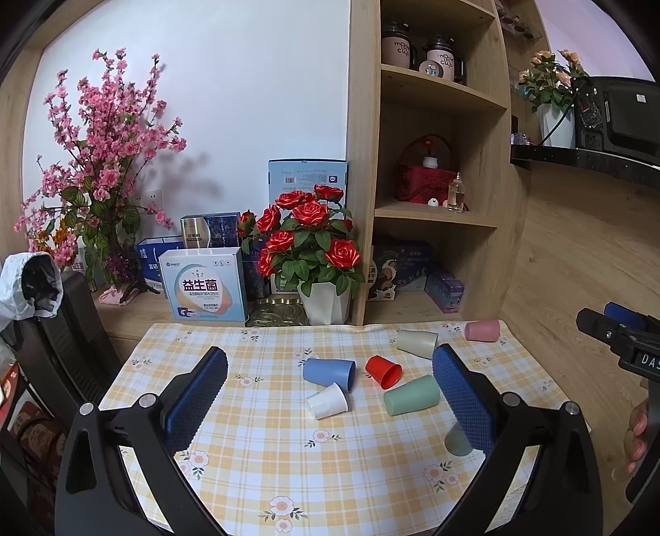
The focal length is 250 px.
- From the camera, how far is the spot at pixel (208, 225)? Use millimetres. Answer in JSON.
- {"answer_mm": 779}
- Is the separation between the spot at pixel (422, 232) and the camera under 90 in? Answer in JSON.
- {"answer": true}
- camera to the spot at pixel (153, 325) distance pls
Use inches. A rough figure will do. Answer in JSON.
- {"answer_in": 27}
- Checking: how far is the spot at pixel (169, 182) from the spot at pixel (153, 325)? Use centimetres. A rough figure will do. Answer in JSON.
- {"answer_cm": 58}
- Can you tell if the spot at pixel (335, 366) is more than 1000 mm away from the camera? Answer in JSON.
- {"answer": false}
